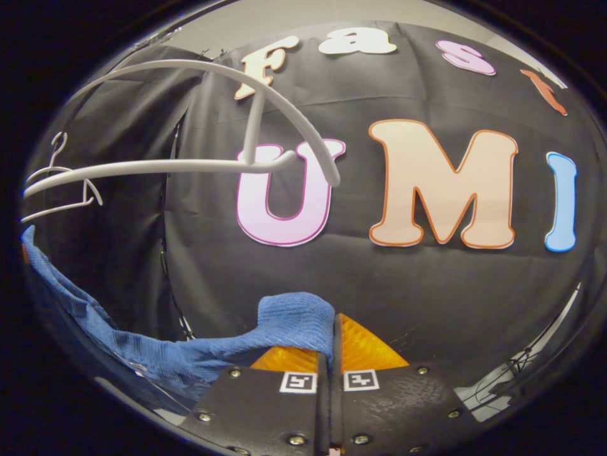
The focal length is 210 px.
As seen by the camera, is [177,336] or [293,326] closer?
[293,326]

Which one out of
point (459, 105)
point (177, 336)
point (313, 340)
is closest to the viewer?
point (313, 340)

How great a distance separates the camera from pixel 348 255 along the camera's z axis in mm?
450

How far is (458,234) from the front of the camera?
1.123ft

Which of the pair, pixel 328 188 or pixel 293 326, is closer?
pixel 293 326

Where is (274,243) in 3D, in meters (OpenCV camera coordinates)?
(-0.076, 0.045, 0.518)

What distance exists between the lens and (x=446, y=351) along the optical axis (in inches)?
13.50

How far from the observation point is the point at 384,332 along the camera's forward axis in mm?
417

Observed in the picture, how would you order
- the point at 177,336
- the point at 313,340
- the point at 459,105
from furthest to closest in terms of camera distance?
the point at 177,336 > the point at 459,105 > the point at 313,340

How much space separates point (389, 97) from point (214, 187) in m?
0.566

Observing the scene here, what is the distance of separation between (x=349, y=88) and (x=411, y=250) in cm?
48.5

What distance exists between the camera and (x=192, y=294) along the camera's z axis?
2.144 ft

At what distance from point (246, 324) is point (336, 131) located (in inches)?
27.13

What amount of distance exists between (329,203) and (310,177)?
0.089 meters

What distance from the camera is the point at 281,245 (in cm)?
51.1

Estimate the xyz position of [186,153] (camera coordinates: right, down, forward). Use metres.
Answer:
(-0.465, -0.325, 0.644)

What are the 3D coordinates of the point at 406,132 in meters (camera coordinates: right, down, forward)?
(0.214, -0.238, 0.349)

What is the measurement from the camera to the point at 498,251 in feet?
0.964

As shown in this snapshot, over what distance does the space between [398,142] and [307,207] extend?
0.272 m

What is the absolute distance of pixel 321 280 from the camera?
47.6 centimetres

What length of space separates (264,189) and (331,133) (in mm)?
236

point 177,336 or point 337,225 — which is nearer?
point 337,225

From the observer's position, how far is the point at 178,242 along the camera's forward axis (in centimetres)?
65.2
